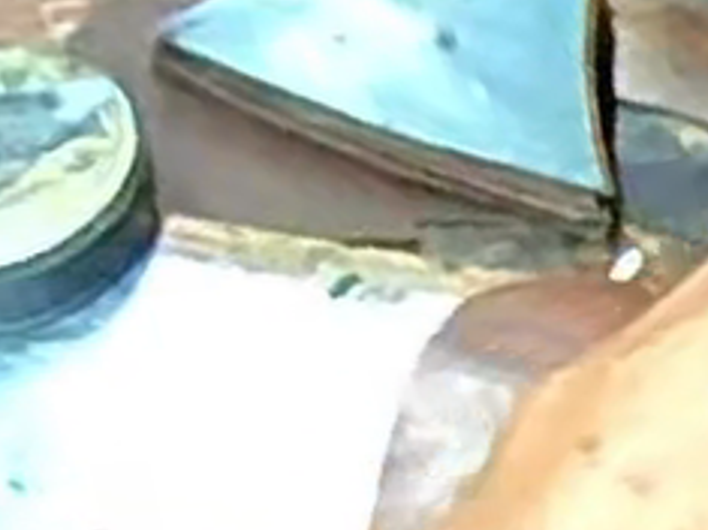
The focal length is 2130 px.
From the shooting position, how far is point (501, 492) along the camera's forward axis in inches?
12.04

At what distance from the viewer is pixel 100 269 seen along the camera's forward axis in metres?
0.512

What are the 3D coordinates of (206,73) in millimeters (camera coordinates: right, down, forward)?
(-39, -51, 569)

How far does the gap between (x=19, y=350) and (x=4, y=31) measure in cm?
15.0

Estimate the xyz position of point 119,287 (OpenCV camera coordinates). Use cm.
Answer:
(-5.5, 0.5, 50.9)

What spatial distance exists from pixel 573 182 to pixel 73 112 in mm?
123

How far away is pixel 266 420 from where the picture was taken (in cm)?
48.1

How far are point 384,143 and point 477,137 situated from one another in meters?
0.024

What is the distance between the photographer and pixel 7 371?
49.7cm

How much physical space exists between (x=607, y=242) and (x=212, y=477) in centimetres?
12.6

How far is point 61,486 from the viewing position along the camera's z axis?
47.2cm

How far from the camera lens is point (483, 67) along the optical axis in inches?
21.80

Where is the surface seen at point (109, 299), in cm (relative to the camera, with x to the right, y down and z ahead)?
(-5.6, 0.8, 50.6)

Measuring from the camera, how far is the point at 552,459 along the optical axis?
0.990 ft

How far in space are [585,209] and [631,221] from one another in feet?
0.048

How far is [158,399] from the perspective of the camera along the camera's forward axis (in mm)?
488

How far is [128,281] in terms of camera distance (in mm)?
511
